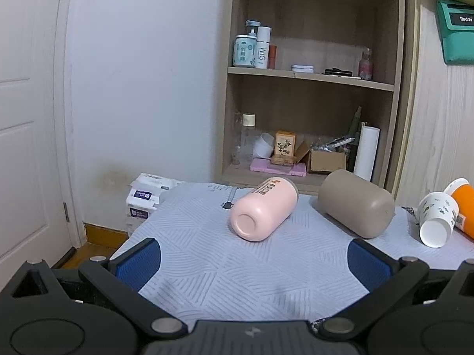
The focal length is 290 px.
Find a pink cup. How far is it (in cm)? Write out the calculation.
Position in the image: (262, 209)
Edge pixels: (251, 190), (277, 227)
Size in pixels = √((277 - 251)² + (227 - 190)²) = 45 px
Real size ≈ 5.9 cm
Depth = focal length × real size / size in pixels = 290 × 5.9 / 45 = 38.0 cm
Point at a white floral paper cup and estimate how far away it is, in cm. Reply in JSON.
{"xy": [438, 219], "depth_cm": 36.5}
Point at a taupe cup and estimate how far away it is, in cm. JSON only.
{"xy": [357, 207], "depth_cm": 39.0}
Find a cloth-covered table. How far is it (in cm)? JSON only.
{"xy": [247, 275], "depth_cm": 31.0}
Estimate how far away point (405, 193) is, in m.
0.739
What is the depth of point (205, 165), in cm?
126.1
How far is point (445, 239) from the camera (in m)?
0.366
